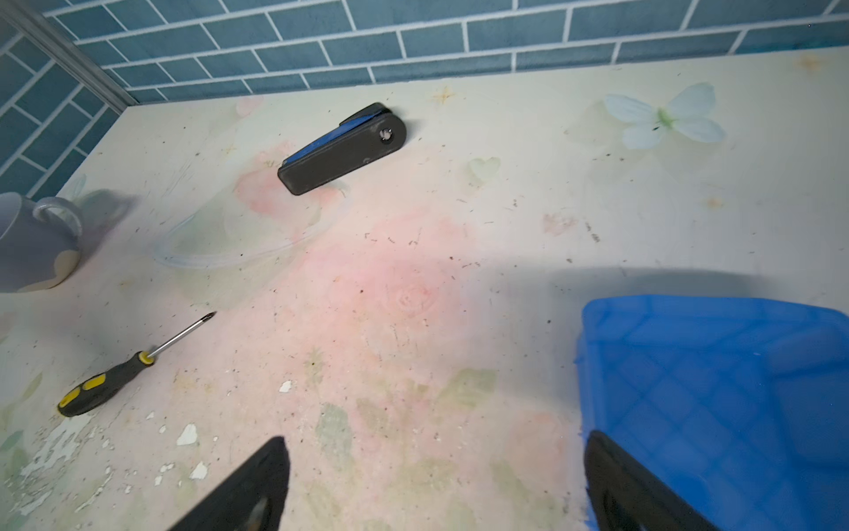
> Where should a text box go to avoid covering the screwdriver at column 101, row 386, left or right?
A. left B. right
B. right
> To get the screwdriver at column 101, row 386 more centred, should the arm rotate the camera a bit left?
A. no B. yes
B. yes
